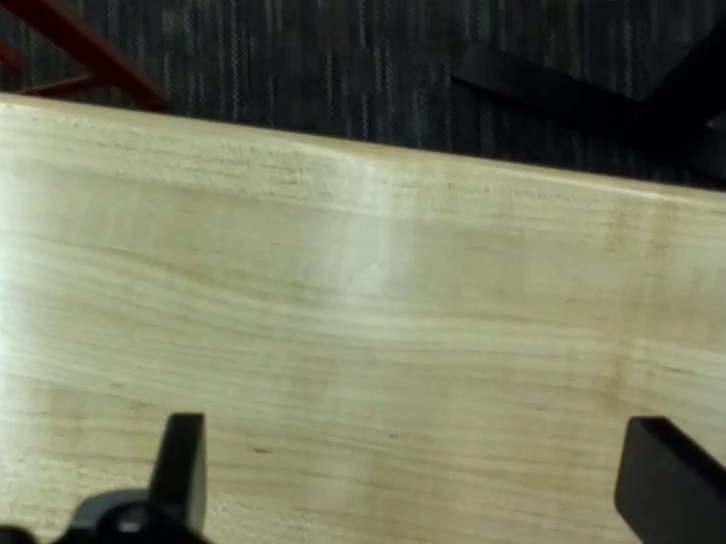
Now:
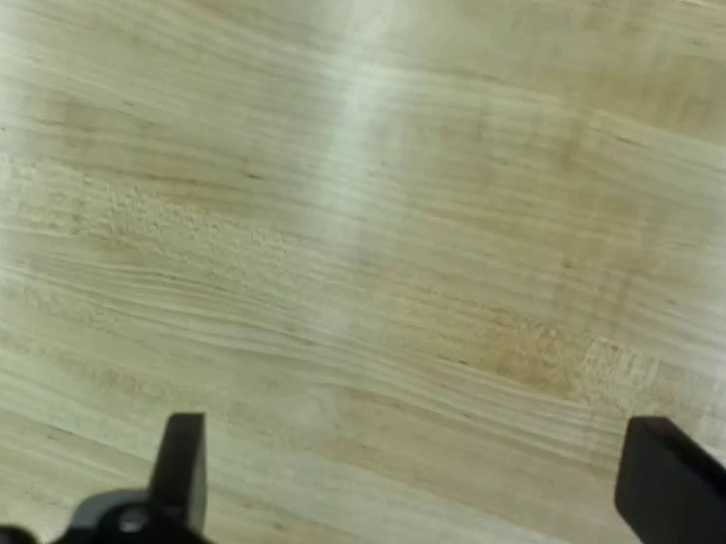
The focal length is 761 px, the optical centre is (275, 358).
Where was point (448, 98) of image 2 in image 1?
[464, 343]
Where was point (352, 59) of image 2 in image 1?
[352, 313]
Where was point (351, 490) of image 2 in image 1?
out of view
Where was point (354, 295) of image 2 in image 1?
out of view
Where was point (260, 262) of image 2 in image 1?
[280, 541]
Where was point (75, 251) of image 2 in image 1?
out of view
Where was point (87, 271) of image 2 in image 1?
out of view
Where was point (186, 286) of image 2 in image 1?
out of view
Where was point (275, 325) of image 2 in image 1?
out of view
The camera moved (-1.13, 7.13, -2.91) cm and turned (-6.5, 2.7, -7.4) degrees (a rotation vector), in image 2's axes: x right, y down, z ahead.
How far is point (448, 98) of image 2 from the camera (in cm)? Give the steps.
Match in image 1: (464, 343)
Lens distortion: small
Corrected for the turn = (464, 343) rotated by (6.5, -2.7, 7.4) degrees = (433, 279)
Shift in y = 279 - 98 = 181 px
Pixels from centre = 279 - 358 = -79 px
Depth = (focal length · move down - pixels from centre · move ahead) / shift = (761 · 7.13 - (-79) · (-2.91)) / 181 = (5425.93 - 229.89) / 181 = 5196.04 / 181 = 28.7 cm
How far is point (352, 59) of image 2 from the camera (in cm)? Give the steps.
Match in image 1: (352, 313)
Lens distortion: small
Corrected for the turn = (352, 313) rotated by (6.5, -2.7, 7.4) degrees = (328, 234)
Shift in y = 234 - 59 = 175 px
Pixels from centre = 234 - 358 = -124 px
Depth = (focal length · move down - pixels from centre · move ahead) / shift = (761 · 7.13 - (-124) · (-2.91)) / 175 = (5425.93 - 360.84) / 175 = 5065.09 / 175 = 28.9 cm
